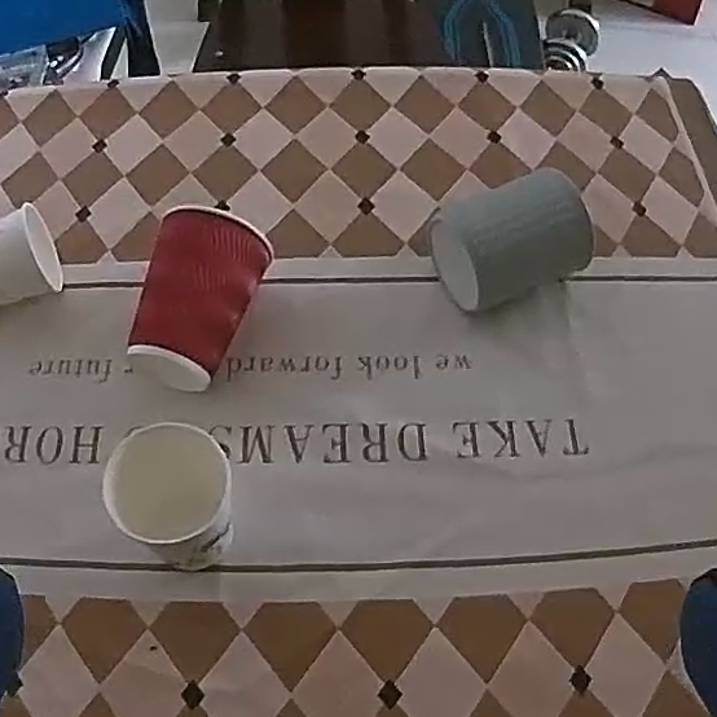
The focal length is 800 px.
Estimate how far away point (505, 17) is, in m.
1.771
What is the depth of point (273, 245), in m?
0.641
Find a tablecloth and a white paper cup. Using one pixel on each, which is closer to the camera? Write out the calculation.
Tablecloth: at (616, 501), depth ~ 52.7 cm
White paper cup: at (170, 495), depth ~ 45.1 cm
Depths: 45.1 < 52.7
Closer: white paper cup
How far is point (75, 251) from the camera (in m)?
0.638
